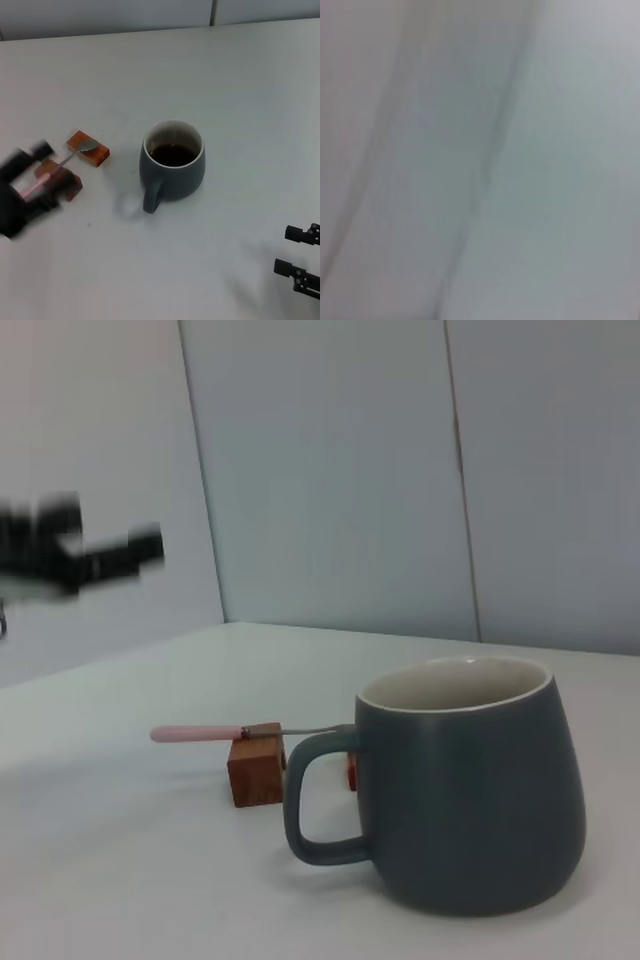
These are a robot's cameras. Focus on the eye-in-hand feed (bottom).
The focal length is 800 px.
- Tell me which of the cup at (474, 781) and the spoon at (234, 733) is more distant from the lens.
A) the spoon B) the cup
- A
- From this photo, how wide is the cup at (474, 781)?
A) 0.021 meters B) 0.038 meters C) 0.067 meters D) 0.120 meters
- D
